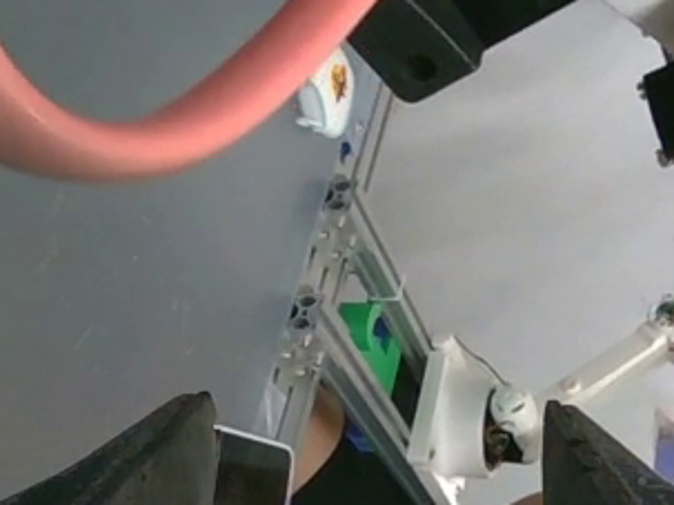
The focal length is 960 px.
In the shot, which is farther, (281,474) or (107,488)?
(281,474)

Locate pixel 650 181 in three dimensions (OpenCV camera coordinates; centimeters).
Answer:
(49.7, -11.2, 148.9)

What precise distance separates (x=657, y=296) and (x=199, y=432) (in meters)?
1.81

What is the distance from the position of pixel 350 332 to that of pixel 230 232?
0.20 meters

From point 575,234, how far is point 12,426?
1315 millimetres

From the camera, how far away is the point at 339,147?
2.829 ft

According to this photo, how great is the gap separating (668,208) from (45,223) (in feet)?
4.08

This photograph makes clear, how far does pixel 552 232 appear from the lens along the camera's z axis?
65.79 inches

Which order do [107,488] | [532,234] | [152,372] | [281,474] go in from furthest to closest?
[532,234]
[281,474]
[152,372]
[107,488]

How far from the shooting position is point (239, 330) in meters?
0.71

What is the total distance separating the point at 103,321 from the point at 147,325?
0.04 metres

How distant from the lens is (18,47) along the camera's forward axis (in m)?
0.51

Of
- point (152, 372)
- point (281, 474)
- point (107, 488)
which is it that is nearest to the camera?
point (107, 488)

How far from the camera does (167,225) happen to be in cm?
62.5

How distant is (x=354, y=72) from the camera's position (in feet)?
2.94

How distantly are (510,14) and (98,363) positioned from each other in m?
0.41

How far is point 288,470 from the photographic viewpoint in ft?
2.45

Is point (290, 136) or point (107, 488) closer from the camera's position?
point (107, 488)

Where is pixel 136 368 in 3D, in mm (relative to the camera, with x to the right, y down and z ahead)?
(-121, 71, 595)

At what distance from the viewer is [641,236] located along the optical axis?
1.64 meters

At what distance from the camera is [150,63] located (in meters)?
0.61

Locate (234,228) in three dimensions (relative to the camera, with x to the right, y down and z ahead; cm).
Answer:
(-7.2, -1.7, 70.3)

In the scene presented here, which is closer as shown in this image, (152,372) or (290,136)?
(152,372)
